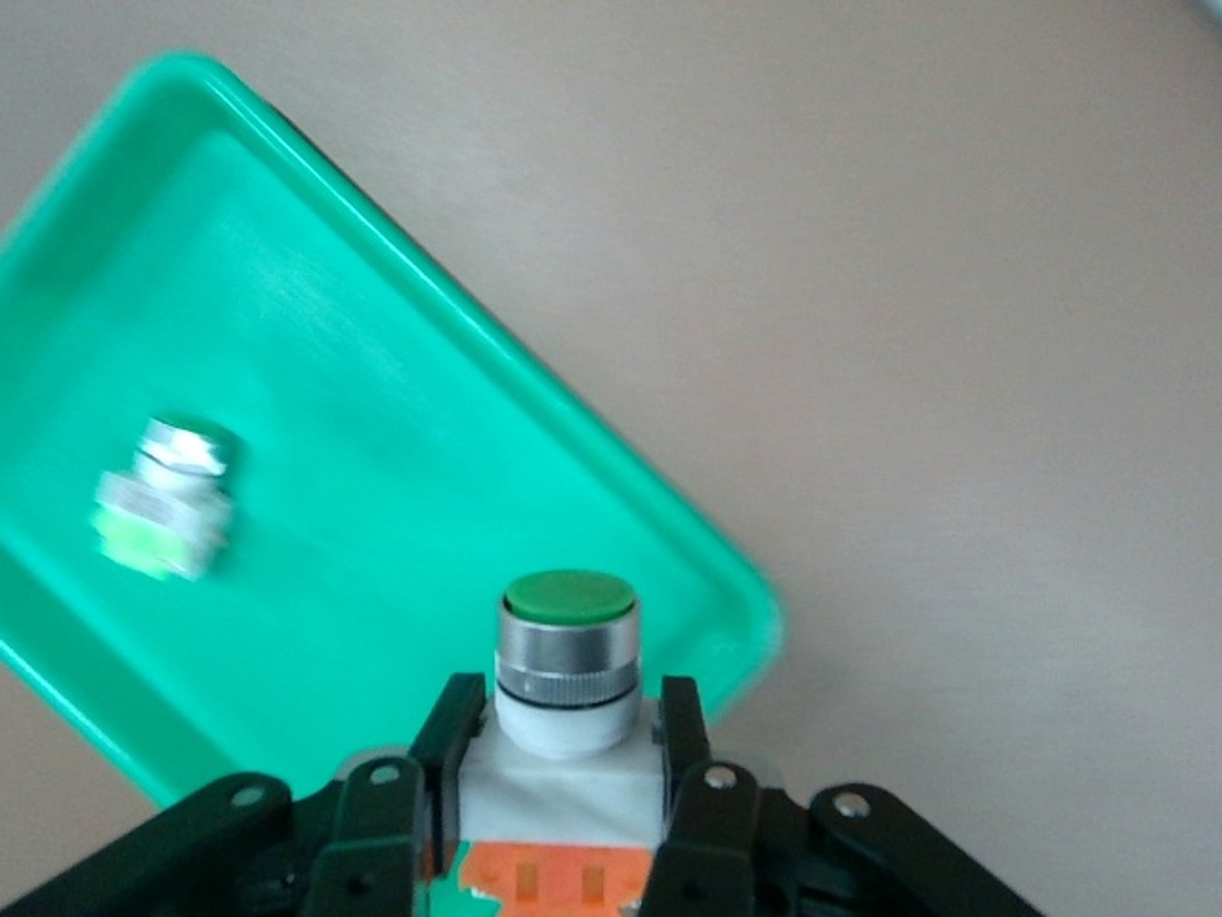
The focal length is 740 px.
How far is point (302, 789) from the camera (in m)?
0.338
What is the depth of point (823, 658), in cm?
31.4
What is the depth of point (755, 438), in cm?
30.5
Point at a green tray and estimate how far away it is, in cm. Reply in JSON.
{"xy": [197, 268], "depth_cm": 31.3}
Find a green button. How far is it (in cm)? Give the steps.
Pixel: (558, 597)
Opposite edges: (505, 598), (634, 598)
Span in the image = 634 − 505 = 129 px
True span ≈ 2.4 cm
Depth = focal length × true span / span in the image = 740 × 2.4 / 129 = 13.8 cm
